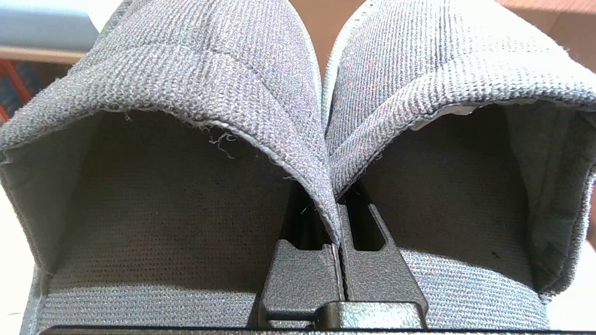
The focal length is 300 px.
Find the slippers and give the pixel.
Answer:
[196,74]

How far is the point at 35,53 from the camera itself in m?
0.692
